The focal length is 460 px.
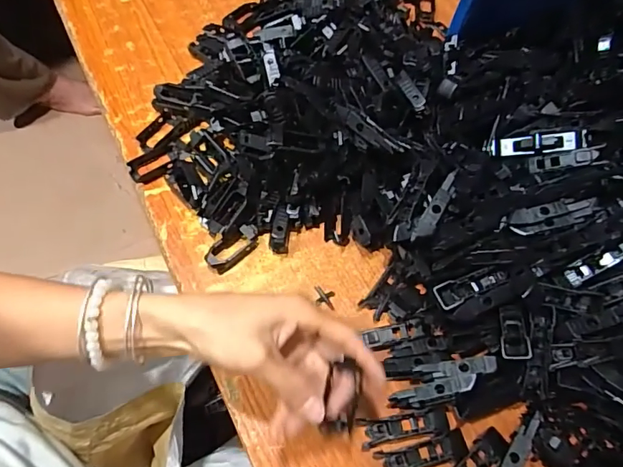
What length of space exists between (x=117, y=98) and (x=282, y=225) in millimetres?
229

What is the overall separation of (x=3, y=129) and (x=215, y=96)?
3.130ft

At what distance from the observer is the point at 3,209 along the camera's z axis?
1.06 metres

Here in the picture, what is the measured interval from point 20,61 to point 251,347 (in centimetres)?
103.9

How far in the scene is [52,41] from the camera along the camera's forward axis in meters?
1.12

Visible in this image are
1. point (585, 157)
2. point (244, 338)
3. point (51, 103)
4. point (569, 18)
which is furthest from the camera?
point (51, 103)

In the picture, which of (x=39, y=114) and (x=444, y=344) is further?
(x=39, y=114)

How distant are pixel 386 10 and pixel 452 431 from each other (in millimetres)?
439

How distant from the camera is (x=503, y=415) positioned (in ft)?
1.19

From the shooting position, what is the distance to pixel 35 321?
299 millimetres

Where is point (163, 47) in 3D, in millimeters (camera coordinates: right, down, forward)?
(-162, -203, 500)

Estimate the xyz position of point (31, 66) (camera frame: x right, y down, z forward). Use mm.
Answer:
(-631, -376, 1032)

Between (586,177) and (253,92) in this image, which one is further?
(253,92)

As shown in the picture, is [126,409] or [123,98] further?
[123,98]

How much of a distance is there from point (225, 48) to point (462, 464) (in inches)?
16.36

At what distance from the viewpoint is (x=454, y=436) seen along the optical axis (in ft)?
1.16

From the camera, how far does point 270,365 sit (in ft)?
0.88

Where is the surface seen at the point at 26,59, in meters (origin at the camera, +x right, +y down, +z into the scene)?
(-0.632, -0.386, 1.016)

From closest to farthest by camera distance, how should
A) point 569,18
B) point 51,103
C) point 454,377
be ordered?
point 454,377
point 569,18
point 51,103

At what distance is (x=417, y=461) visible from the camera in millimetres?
341

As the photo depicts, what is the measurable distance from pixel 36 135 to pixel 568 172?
3.863 ft

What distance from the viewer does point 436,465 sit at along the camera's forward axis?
34.0 centimetres

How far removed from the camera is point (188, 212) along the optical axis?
0.42 m
